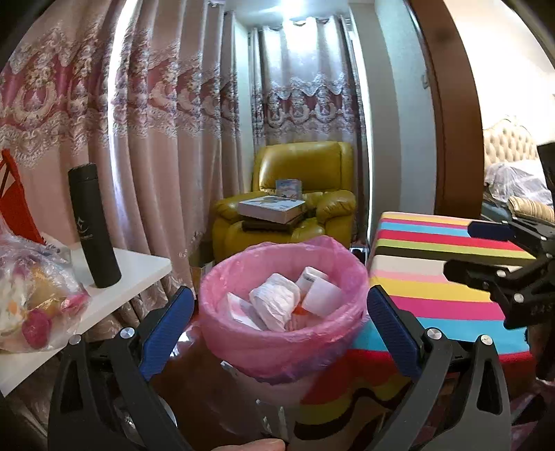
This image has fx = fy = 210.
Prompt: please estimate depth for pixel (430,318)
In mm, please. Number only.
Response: 214

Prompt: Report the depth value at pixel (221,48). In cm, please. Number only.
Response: 124.4

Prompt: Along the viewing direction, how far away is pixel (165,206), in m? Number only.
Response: 1.022

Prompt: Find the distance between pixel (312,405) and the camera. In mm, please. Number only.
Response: 226

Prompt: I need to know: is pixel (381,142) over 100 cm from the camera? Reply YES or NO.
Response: YES

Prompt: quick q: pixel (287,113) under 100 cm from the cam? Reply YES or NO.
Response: NO

